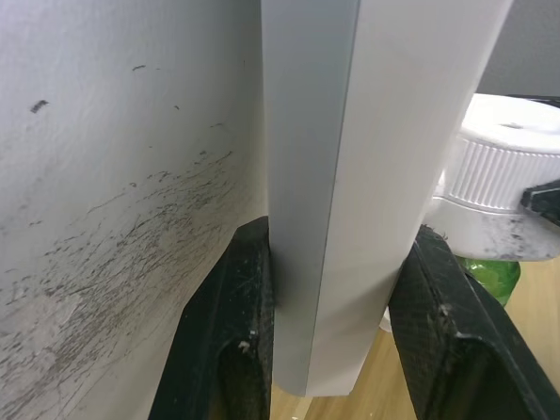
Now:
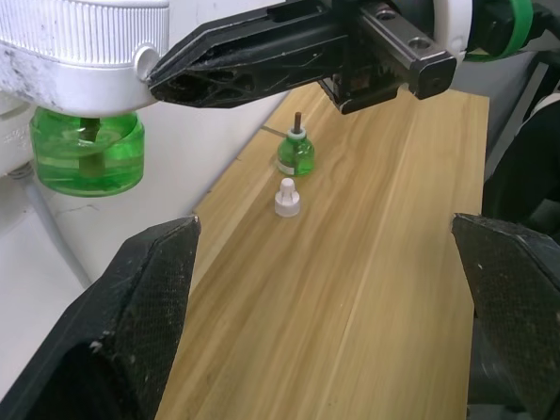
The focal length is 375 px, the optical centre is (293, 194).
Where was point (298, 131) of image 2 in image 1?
hidden
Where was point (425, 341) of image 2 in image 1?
out of view
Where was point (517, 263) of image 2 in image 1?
on the gripper
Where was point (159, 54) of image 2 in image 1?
moved
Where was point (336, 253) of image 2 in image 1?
hidden
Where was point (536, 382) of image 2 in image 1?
on the gripper
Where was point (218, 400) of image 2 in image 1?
out of view
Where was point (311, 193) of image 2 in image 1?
hidden
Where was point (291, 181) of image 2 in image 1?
hidden
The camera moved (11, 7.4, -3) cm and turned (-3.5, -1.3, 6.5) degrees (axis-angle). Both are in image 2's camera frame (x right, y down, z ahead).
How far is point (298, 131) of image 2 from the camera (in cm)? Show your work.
Match in image 1: hidden, so can't triangulate
Depth by eye ≈ 41.6 cm
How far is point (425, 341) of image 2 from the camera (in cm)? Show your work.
Match in image 1: out of view, so can't triangulate
Depth by eye ≈ 29.7 cm
